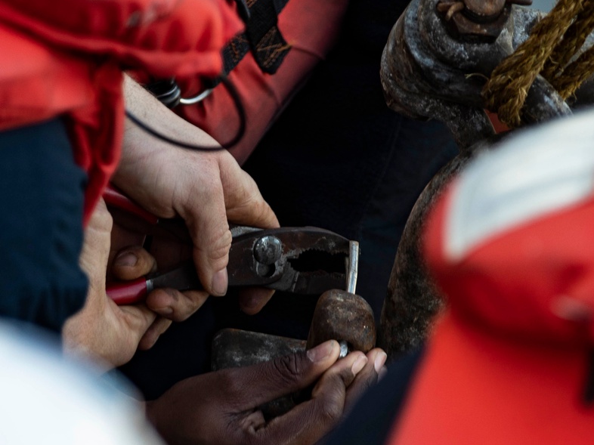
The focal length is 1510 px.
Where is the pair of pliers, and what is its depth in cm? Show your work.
Pixel: (245, 257)
Edges: (113, 217), (357, 264)
Size in the image = √((357 - 113)² + (264 - 217)²) = 248 px
Physical size ≈ 17.9 cm
Depth = focal length · physical size / size in the image = 1510 · 17.9 / 248 = 109.0 cm
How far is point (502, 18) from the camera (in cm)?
91.1
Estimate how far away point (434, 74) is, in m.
0.928
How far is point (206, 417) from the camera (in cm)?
98.5
